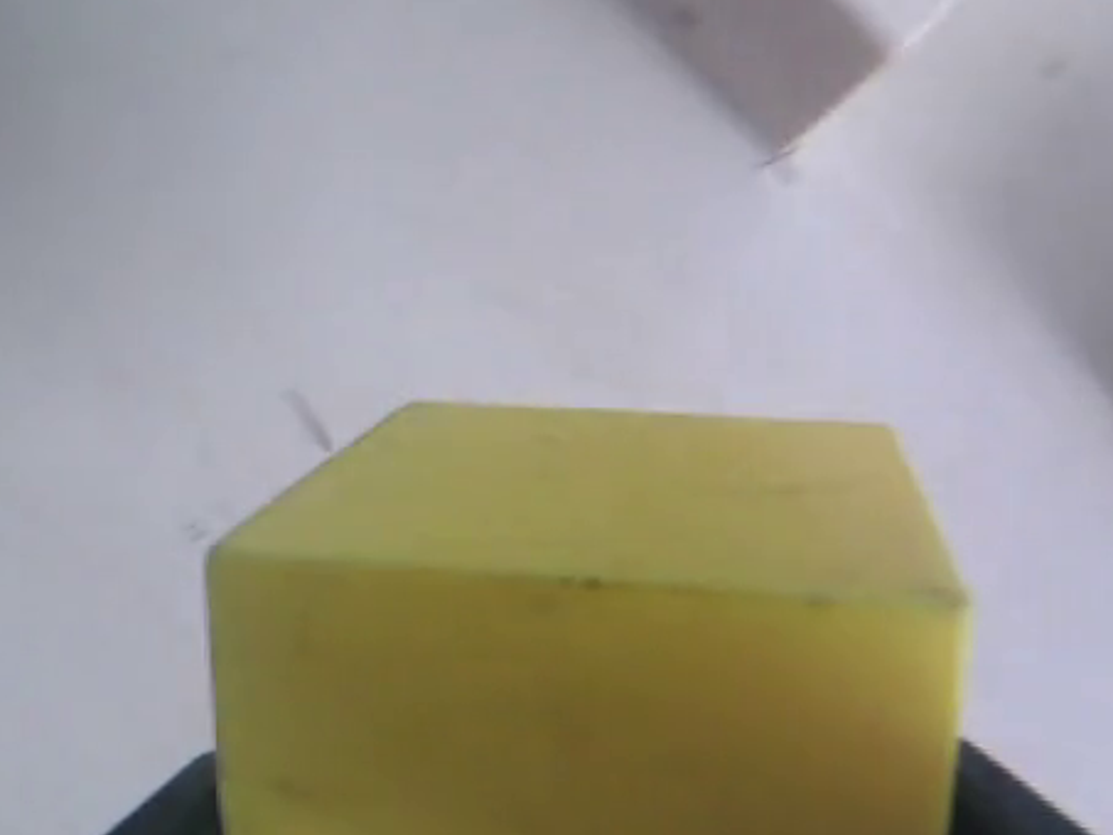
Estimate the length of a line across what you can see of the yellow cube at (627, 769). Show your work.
Actual size ≈ 5.7 cm
Opposite edges: (222, 769), (952, 769)
Size in the image = 952 - 222 = 730 px
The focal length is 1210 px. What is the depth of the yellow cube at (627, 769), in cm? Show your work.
Depth = focal length · actual size / size in the image = 1210 · 5.7 / 730 = 9.4 cm
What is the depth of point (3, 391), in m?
0.250
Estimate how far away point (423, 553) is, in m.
0.095
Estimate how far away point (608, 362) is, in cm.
25.3
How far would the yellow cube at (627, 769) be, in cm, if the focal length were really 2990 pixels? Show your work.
Depth = focal length · actual size / size in the image = 2990 · 5.7 / 730 = 23.3 cm
